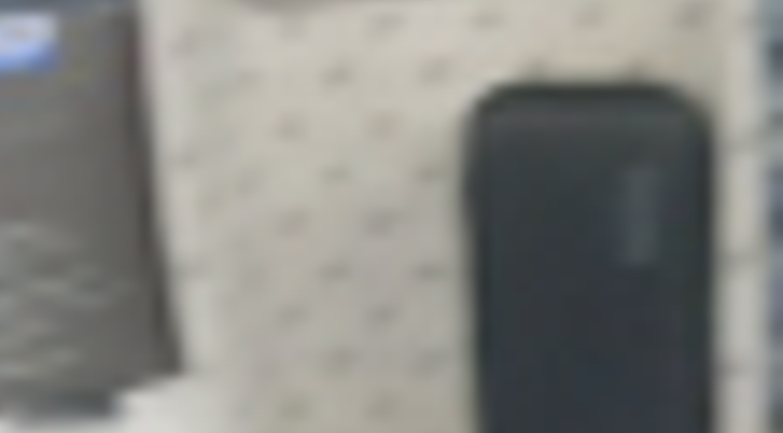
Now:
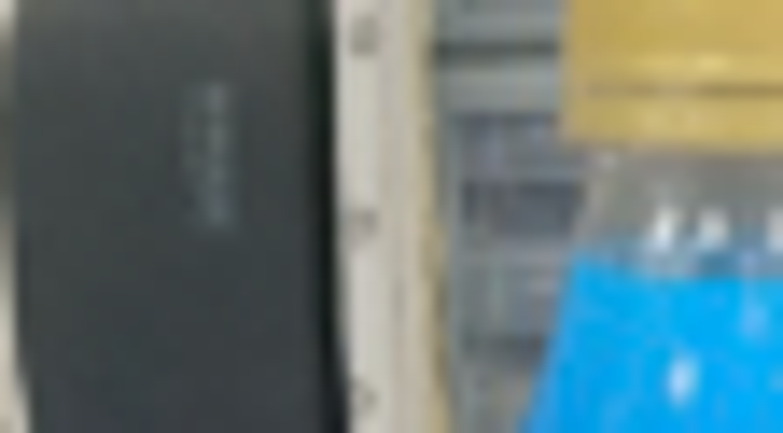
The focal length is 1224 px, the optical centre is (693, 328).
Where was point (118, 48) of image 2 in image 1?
[569, 144]
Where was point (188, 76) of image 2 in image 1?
[620, 164]
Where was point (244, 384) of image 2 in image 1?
[648, 362]
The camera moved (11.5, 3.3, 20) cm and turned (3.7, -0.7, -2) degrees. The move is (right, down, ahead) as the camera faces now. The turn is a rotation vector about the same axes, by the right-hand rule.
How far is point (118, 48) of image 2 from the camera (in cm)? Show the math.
Match in image 1: (569, 144)
Lens distortion: too large to triangulate
Depth ≈ 30.7 cm
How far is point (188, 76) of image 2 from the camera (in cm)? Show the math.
Match in image 1: (620, 164)
Lens distortion: too large to triangulate
Depth ≈ 31.0 cm
